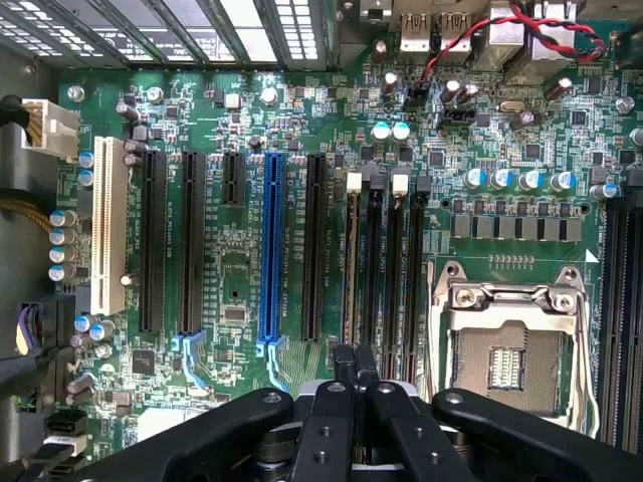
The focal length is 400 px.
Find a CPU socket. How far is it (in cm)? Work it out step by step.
Position in the image: (506, 351)
Opposite edges: (428, 342), (588, 349)
Span in pixels = √((588 - 428)² + (349 - 342)²) = 160 px
Physical span ≈ 7.4 cm
Depth = focal length · physical span / span in pixels = 400 · 7.4 / 160 = 18.5 cm
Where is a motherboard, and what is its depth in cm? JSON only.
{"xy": [250, 290], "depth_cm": 19.8}
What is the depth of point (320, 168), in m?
0.186
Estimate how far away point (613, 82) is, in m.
0.186
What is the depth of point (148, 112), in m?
0.199
